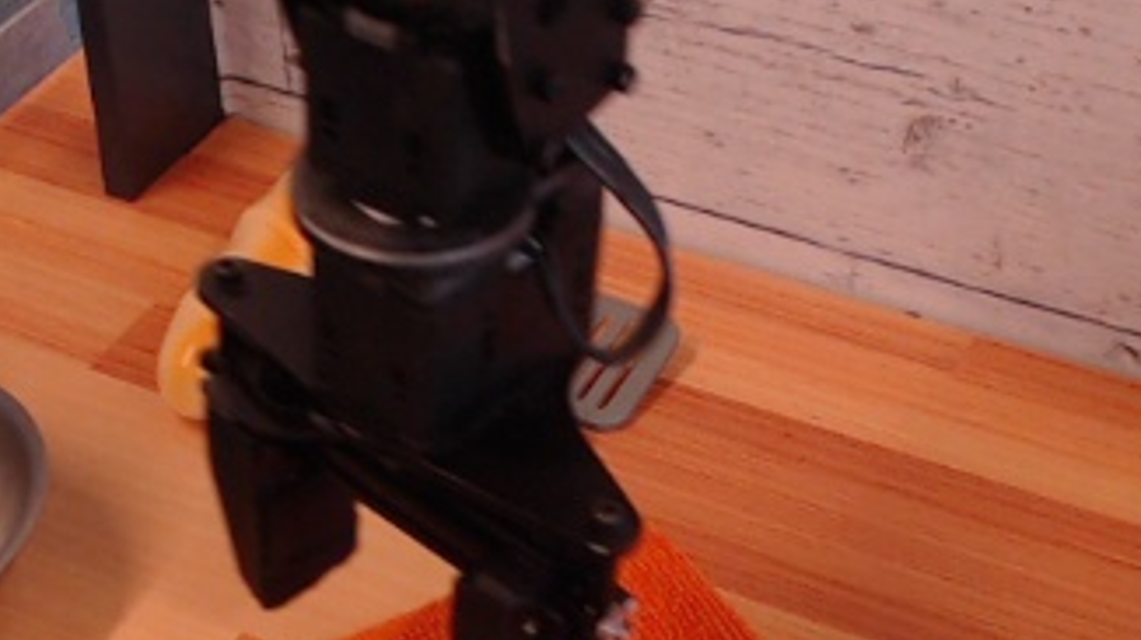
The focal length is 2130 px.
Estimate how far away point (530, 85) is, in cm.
31.7
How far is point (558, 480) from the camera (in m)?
0.360
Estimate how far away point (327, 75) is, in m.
0.324
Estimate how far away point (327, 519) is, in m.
0.427
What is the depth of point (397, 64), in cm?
31.5
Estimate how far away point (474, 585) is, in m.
0.365
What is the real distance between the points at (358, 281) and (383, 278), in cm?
0.7
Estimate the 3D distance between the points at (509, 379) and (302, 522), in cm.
6.9
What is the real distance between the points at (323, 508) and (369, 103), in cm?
11.8
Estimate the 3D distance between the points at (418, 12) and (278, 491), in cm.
12.1
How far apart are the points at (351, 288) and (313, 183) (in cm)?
2.0
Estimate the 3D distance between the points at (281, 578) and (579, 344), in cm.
8.4
